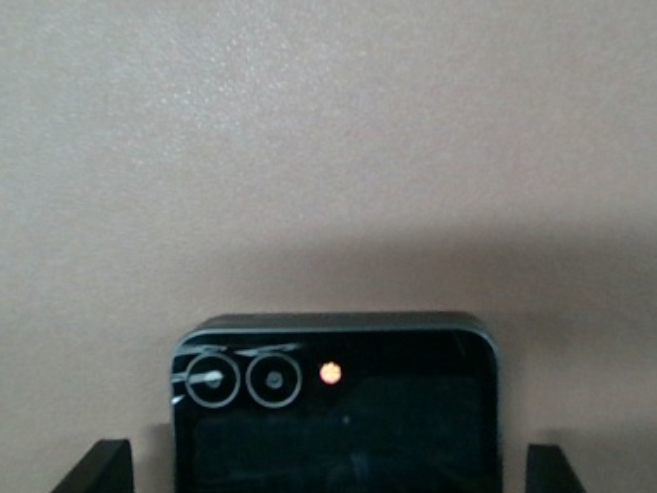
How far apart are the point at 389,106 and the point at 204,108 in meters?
0.04

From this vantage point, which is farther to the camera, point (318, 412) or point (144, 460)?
point (144, 460)

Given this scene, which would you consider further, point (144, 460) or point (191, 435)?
point (144, 460)

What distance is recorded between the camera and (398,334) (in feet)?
0.46

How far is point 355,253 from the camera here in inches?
6.17

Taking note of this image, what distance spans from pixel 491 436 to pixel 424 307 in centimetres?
3.3

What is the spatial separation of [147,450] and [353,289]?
6.4 centimetres

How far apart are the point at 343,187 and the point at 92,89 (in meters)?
0.06

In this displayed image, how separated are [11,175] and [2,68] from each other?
25 mm

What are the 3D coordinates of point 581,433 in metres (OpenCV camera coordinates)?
(0.060, 0.044, 0.155)

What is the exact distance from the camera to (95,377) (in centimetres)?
16.7

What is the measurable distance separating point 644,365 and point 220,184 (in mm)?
108

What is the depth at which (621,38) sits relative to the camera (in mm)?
145

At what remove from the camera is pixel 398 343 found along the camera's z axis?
0.14m

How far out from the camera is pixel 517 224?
15.2cm

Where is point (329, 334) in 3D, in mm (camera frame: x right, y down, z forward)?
(0, 18, 141)

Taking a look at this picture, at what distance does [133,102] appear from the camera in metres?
0.16

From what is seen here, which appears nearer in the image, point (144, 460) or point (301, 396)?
point (301, 396)

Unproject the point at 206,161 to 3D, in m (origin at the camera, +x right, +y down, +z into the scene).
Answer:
(-0.028, -0.020, 0.158)

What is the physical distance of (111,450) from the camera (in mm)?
147

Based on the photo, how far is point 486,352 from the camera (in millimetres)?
138
